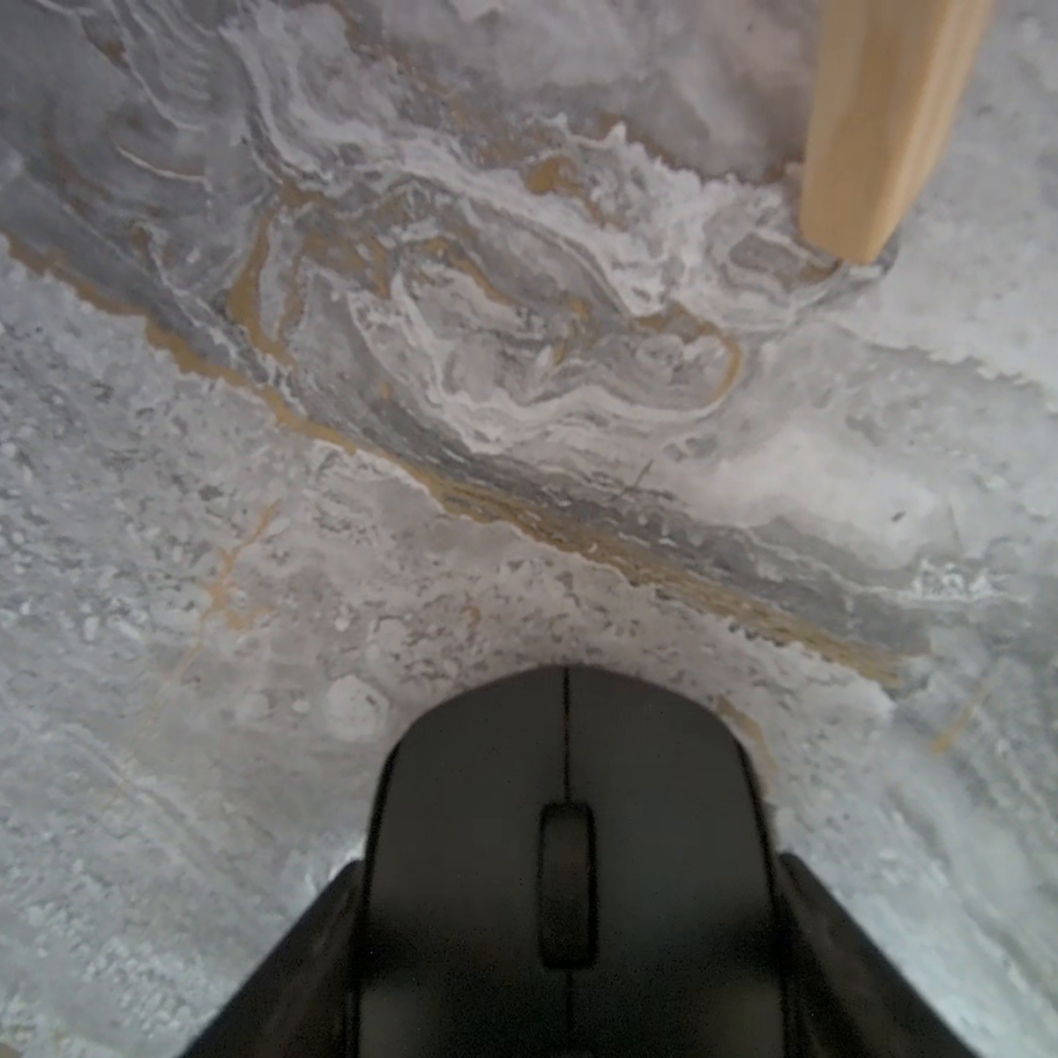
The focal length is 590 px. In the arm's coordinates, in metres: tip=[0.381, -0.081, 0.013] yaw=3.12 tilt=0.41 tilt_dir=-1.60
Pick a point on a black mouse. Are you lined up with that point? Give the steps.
Black mouse: at (482, 905)
Going straight down, the gripper lands at: (571, 872)
Gap right in the image ≈ -0.011 m
Gap up in the image ≈ 0.010 m, ignoring height (the point only appears below the landing spot because of the viewpoint)
Image right, in the arm's axes = (cos(yaw), sin(yaw)) = (cos(3.12), sin(3.12)) = (-1.000, 0.022)
Image up, in the arm's axes = (-sin(yaw), cos(yaw)) = (-0.022, -1.000)
Move = gap right * image right + gap up * image up = -0.011 * (-1.000, 0.022) + 0.010 * (-0.022, -1.000) = (0.011, -0.010) m
Target = tip + move = (0.381, -0.081) + (0.011, -0.010) = (0.392, -0.091) m
Distance to move = sqrt(0.011^2 + (-0.010)^2) = 0.015 m
Lined up (within 0.02 m)? 0.015 < 0.02, so yes
